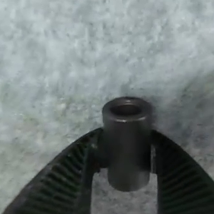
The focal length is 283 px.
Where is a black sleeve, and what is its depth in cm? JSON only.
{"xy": [126, 160], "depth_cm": 11.2}
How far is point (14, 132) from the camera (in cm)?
12.4
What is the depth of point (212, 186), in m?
0.10
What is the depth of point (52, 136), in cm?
12.5
